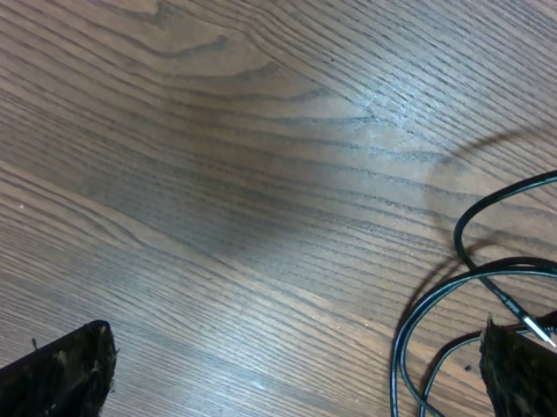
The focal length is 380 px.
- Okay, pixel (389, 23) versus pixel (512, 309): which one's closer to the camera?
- Pixel (389, 23).
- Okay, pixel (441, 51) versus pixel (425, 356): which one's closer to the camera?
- Pixel (441, 51).
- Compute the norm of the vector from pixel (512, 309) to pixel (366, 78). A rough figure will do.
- 0.18 meters.
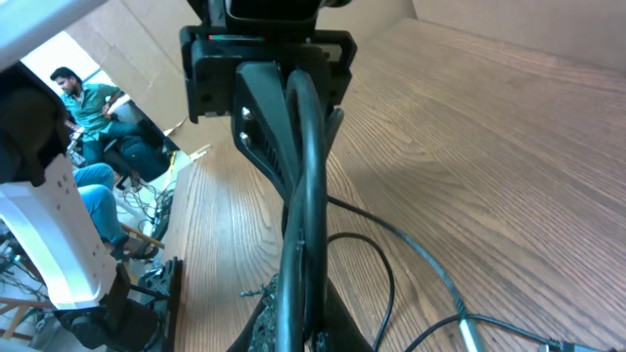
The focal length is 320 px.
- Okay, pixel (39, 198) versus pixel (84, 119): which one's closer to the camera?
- Pixel (39, 198).
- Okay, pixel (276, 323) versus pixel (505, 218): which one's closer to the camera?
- Pixel (276, 323).
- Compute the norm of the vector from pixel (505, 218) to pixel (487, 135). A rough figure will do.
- 0.15 meters.
